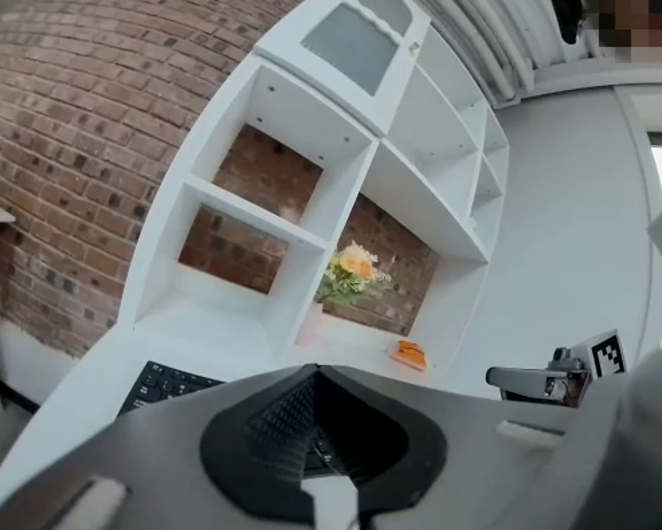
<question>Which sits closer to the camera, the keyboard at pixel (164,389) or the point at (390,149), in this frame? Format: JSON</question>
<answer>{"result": "keyboard at pixel (164,389)"}</answer>
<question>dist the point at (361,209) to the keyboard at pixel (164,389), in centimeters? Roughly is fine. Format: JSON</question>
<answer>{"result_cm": 77}</answer>
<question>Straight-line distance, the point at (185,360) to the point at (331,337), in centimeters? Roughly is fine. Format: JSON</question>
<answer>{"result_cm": 51}</answer>
